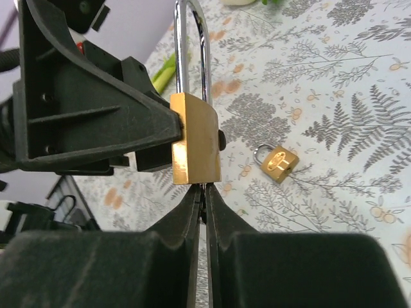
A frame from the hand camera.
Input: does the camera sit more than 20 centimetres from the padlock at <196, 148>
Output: no
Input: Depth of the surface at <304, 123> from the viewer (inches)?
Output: 12.0 inches.
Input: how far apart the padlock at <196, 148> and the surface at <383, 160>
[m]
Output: Best guess: 0.201 metres.
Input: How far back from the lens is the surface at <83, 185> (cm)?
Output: 63.4 centimetres.
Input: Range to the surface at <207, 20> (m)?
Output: The surface at <207, 20> sits about 0.605 metres away.
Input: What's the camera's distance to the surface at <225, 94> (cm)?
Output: Its depth is about 42.9 centimetres.
